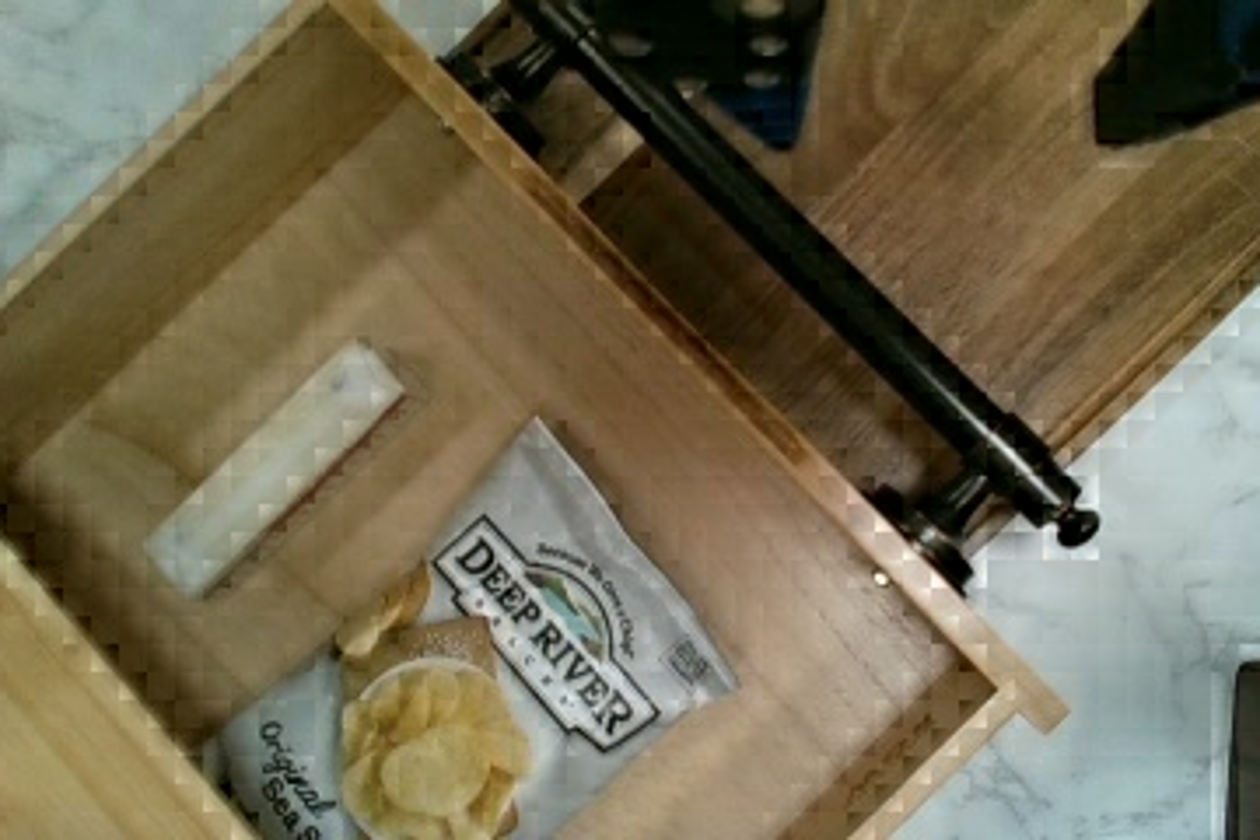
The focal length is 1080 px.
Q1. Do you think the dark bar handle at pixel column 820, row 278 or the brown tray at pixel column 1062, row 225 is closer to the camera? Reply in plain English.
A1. In the comparison between the dark bar handle at pixel column 820, row 278 and the brown tray at pixel column 1062, row 225, the closer to the camera is the dark bar handle.

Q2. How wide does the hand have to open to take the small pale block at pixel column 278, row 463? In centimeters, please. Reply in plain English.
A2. Side to side, the width of the small pale block at pixel column 278, row 463 is about 3.0 cm.

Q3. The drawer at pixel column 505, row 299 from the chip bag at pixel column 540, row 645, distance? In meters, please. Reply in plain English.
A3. The chip bag at pixel column 540, row 645 lies at a distance from the drawer at pixel column 505, row 299 of about 0.144 m.

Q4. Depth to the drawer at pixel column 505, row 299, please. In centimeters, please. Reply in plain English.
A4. The drawer at pixel column 505, row 299 lies at roughly 44.9 cm from the camera.

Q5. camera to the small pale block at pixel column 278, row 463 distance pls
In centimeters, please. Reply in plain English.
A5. Looking through the camera, the small pale block at pixel column 278, row 463 is about 41.6 cm away.

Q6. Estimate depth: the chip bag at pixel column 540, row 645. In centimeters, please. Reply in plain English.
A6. From where the picture was taken, the chip bag at pixel column 540, row 645 is about 40.0 cm away.

